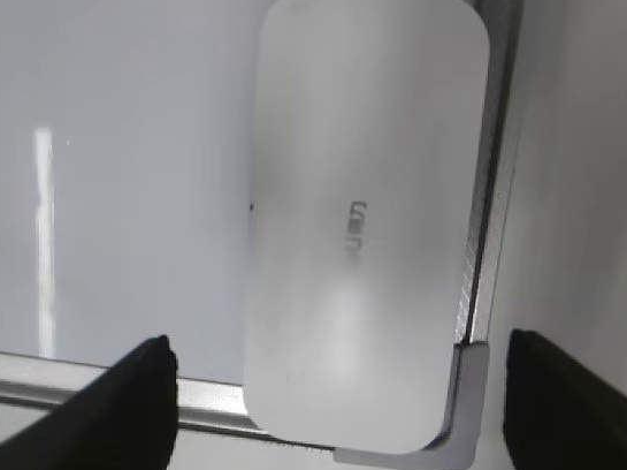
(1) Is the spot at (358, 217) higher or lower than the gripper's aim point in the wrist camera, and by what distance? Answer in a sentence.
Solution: The up/down offset of the spot at (358, 217) from the tool axis, in the end effector's frame, is 15 millimetres up.
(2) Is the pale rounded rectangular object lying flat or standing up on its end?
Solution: It is lying flat.
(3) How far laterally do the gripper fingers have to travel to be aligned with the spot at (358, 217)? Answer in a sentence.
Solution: The horizontal offset in the image from the tool tip to the spot at (358, 217) is 7 millimetres right.
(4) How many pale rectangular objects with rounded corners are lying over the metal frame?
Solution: Just one.
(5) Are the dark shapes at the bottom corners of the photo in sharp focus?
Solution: No, they are blurry.
